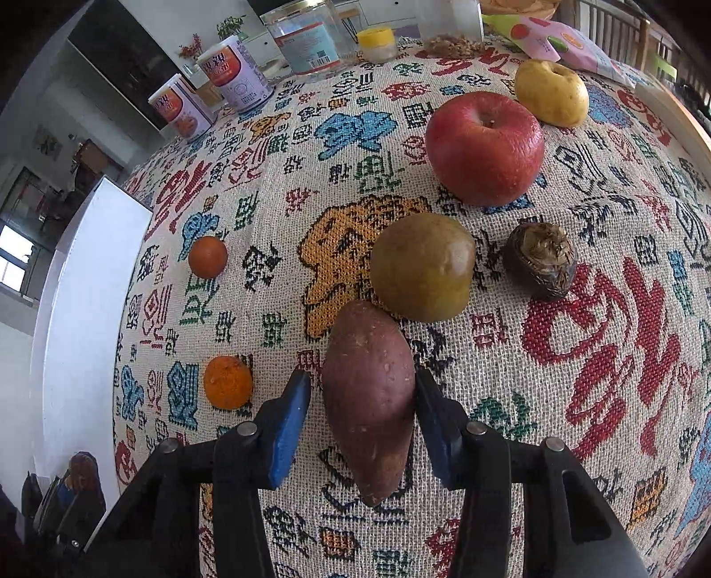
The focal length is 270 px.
(1) How far away does the spot at pixel column 298, row 336 sit from the point where this was shot? Measure in centimetres. Roughly is fine. Reply in plain English.
Solution: It's about 15 cm away.
(2) Camera-to-spot at pixel column 439, row 399 range? Measure in centimetres. Roughly is fine. Reply in plain English.
Solution: Estimated at 9 cm.
(3) distance from camera to the spot at pixel column 471, row 146? Measure in centimetres. Roughly is fine. Reply in plain English.
Solution: Around 10 cm.
(4) Less than 10 cm from the camera: is that where the spot at pixel column 203, row 467 is?
Solution: yes
(5) Find the real distance, not the image one, between the spot at pixel column 203, row 467 and the spot at pixel column 298, row 336. Measure in centimetres. Roughly is fine. Reply in plain English.
Solution: It comes to 10 cm.
(6) The spot at pixel column 463, row 157: more than 30 cm from the lens or not?
Solution: no
(7) Could you check which is nearer to the camera, the spot at pixel column 281, row 377 or the spot at pixel column 418, row 90? Reply in plain English.
Solution: The spot at pixel column 281, row 377 is closer to the camera.
(8) Based on this photo, what's the distance between the spot at pixel column 439, row 399 and the spot at pixel column 463, row 157? Measure in centimetres. Roughly is fine. Reply in plain English.
Solution: Best guess: 11 cm.
